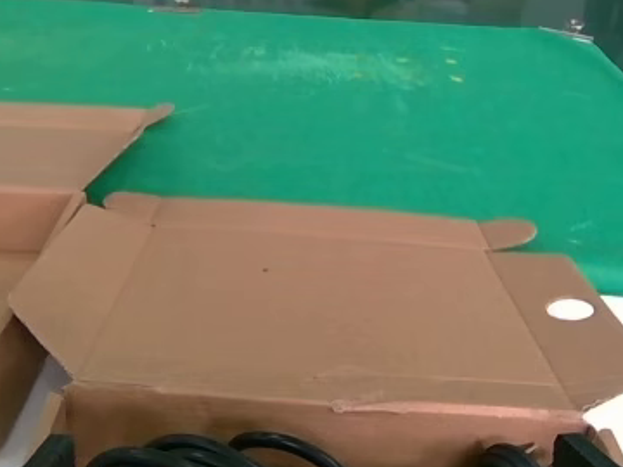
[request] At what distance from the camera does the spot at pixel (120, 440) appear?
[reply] Roughly 317 millimeters.
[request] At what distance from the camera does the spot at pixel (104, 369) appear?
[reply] Roughly 318 millimeters.
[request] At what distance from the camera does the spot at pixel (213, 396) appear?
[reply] Roughly 308 millimeters.
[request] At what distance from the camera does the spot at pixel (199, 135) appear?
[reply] Roughly 602 millimeters.
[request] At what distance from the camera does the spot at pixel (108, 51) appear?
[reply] Roughly 780 millimeters.
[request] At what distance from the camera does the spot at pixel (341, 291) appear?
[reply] Roughly 396 millimeters.
